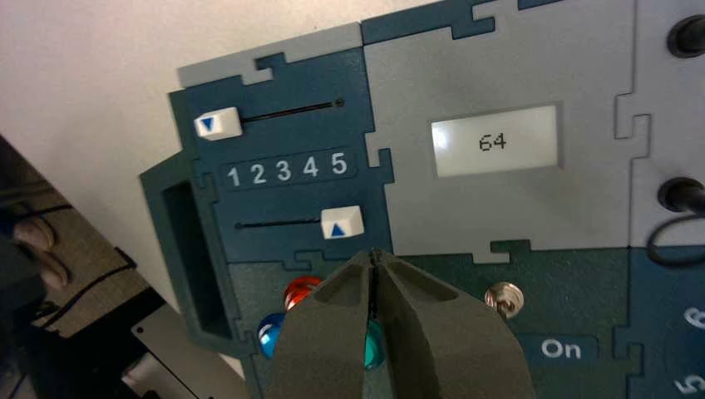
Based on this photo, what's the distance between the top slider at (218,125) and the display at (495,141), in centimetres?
Around 12.6cm.
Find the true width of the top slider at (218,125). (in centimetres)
About 1.4cm.
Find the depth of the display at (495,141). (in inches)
It's 5.9in away.
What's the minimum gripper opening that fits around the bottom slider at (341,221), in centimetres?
Around 1.9cm, I'd say.
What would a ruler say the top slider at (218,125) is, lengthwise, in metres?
Somewhere around 0.020m.
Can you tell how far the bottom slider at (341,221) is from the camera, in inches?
Close to 6.4in.
